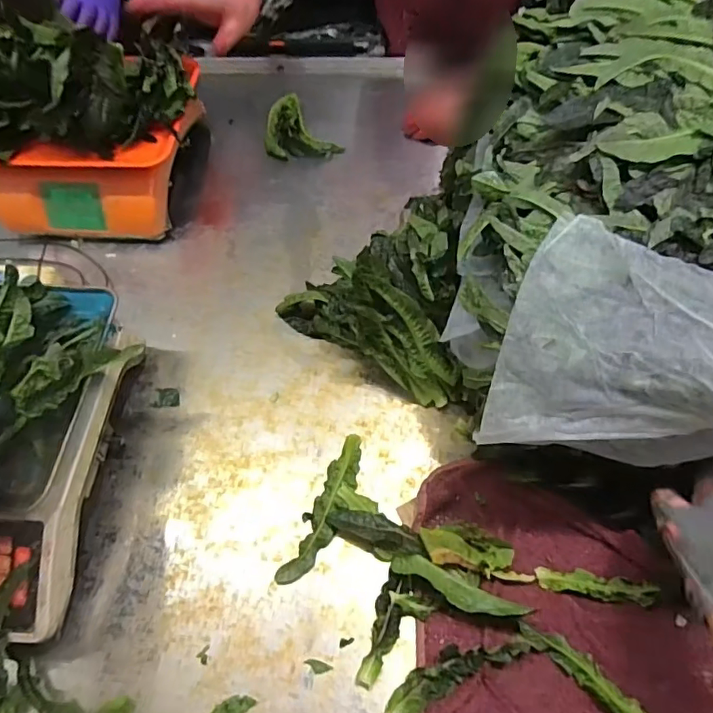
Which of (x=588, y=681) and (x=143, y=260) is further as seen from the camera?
(x=143, y=260)

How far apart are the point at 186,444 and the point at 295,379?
0.140 meters

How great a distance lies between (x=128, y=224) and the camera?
27.36 inches

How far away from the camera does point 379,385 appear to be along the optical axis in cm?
61.1

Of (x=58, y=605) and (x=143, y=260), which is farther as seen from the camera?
(x=143, y=260)

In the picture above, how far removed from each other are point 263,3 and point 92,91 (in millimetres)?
309

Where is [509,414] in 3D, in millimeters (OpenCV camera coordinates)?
(122, 46, 413)

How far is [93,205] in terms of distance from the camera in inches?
27.23

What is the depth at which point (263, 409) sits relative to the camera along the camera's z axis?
592mm

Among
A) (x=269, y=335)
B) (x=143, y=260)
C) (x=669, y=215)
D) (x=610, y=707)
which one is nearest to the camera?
(x=669, y=215)

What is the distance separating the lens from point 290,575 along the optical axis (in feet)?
1.622

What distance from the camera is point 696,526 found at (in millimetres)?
398

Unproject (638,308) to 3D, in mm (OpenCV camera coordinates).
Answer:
(204, -35, 376)

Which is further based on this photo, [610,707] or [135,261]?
[135,261]

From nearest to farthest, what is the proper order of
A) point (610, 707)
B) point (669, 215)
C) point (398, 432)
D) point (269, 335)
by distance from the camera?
point (669, 215)
point (610, 707)
point (398, 432)
point (269, 335)

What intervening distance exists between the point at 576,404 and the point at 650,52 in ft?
0.981

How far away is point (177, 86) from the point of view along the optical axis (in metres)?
0.663

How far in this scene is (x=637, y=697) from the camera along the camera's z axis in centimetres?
43.8

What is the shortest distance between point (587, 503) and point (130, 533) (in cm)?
45.8

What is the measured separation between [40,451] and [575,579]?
497 millimetres

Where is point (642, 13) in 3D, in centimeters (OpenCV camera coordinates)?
(24.7, -29.6, 44.9)

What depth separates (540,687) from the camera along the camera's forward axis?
445 mm

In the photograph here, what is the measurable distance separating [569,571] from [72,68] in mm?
737
